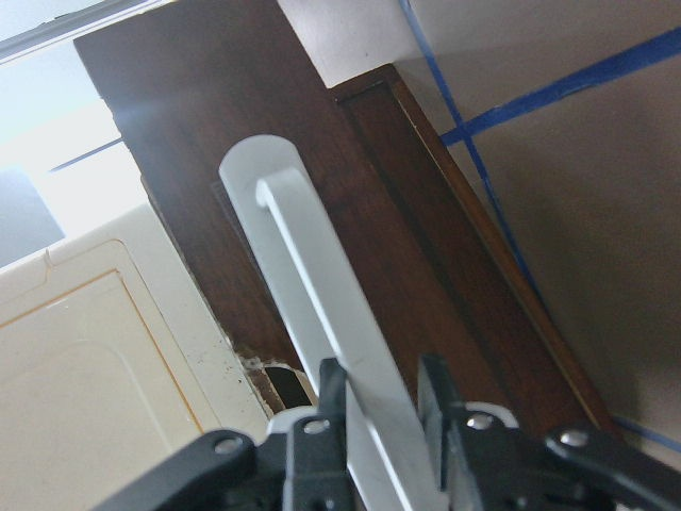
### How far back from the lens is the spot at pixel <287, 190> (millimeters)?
147mm

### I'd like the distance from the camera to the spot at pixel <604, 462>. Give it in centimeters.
9.5cm

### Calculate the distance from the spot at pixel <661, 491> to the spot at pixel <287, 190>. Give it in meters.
0.112m

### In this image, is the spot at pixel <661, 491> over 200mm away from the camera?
no

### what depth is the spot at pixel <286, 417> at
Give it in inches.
4.5in

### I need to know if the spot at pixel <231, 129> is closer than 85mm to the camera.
no

